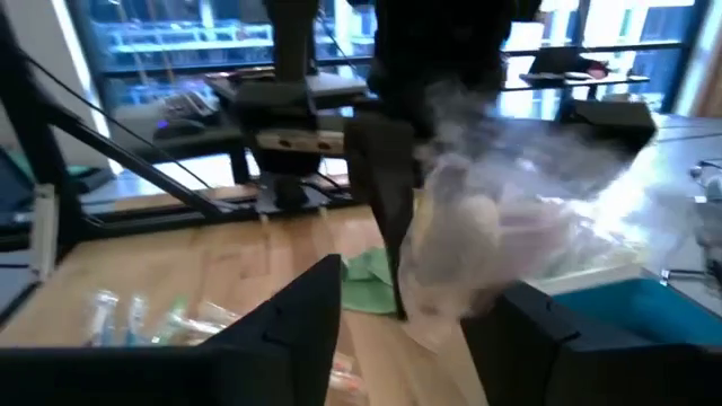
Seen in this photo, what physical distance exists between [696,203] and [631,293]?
1622 mm

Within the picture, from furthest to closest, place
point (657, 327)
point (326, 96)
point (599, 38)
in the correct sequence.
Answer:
point (599, 38), point (326, 96), point (657, 327)

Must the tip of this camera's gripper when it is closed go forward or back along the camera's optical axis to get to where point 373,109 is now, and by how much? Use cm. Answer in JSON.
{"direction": "forward", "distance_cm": 5.8}

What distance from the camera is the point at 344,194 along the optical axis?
0.73m

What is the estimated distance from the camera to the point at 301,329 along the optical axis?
6.3cm

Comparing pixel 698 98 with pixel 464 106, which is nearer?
pixel 464 106

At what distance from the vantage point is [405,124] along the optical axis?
15.1 centimetres

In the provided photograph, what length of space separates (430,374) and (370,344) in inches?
2.82

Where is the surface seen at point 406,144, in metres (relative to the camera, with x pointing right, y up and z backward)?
(0.016, 0.024, -0.151)

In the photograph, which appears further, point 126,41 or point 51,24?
point 126,41

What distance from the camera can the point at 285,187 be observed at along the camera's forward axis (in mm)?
686

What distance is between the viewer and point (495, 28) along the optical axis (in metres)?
0.15

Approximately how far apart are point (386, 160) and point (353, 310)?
0.33 metres

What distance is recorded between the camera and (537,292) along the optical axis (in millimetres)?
76

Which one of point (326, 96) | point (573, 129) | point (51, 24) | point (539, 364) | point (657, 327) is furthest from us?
point (51, 24)

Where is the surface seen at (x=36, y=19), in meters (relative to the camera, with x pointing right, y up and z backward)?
(-2.422, 1.335, -2.646)

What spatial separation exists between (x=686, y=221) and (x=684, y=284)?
28.61 inches

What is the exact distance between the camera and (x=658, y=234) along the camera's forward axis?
2.07 m

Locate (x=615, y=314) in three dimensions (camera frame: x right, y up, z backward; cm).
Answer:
(26.4, -11.9, -38.6)

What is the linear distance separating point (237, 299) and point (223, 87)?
913mm

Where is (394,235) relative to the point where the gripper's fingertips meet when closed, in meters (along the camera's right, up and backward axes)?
(0.000, 0.006, -0.035)

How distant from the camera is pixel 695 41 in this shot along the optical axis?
4.09 m

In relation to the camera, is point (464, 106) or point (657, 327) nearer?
point (464, 106)

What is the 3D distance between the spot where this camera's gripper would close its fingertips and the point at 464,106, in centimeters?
8.5

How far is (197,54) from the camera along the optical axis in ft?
10.70

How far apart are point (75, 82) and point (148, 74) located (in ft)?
1.80

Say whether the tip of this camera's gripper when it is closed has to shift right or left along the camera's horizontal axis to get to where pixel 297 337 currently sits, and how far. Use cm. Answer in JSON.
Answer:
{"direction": "left", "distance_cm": 2.2}
